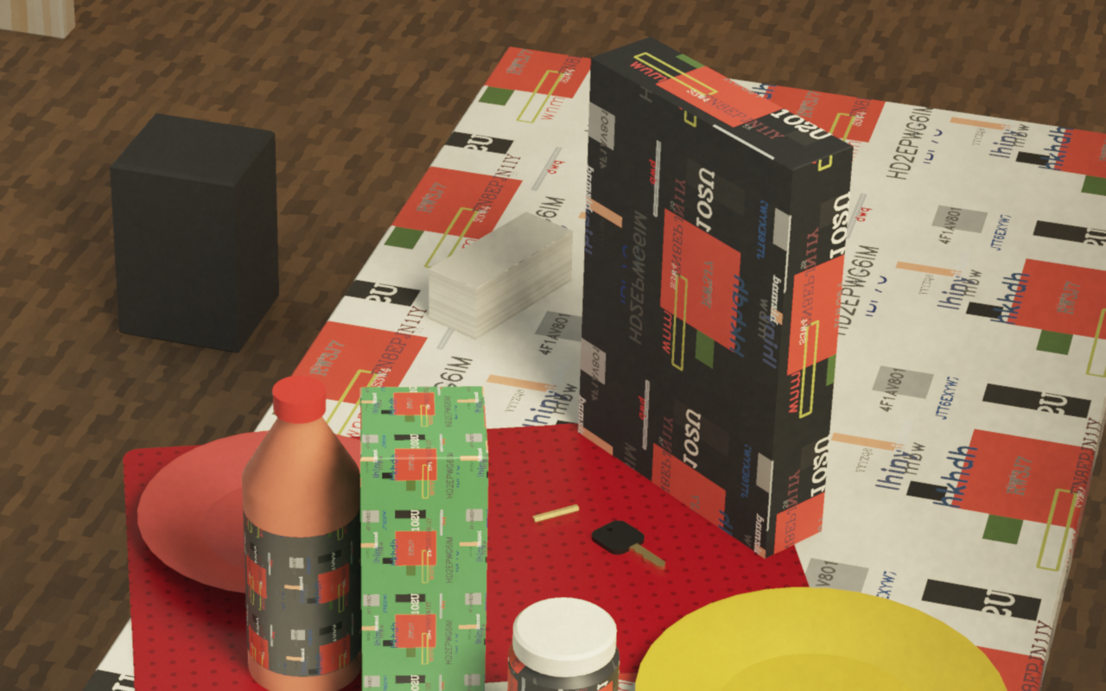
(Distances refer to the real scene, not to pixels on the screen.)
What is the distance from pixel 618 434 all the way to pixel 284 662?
32.6 centimetres

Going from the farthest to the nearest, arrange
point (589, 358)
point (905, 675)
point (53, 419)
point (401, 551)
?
point (53, 419)
point (589, 358)
point (905, 675)
point (401, 551)

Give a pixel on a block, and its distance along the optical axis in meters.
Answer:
(500, 275), 2.206 meters

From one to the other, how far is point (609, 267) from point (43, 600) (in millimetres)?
1162

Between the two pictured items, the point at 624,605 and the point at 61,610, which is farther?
the point at 61,610

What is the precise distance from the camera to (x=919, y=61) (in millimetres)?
4044

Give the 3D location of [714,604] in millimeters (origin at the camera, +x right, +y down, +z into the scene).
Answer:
(98, 157, 1919)

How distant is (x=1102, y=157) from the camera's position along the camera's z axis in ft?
8.08

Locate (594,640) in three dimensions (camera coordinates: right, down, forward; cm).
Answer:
(2.3, 16.2, 174.0)

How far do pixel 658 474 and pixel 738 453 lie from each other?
0.297ft

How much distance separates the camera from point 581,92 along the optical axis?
2536 millimetres

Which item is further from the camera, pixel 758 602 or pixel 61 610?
pixel 61 610

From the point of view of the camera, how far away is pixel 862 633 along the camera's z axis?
191.1 cm

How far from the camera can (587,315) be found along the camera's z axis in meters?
2.06

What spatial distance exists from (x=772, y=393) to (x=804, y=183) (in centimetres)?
14.5

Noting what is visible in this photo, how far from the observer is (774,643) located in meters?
1.91

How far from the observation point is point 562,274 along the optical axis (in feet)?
7.45

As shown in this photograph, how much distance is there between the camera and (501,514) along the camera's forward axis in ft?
6.65
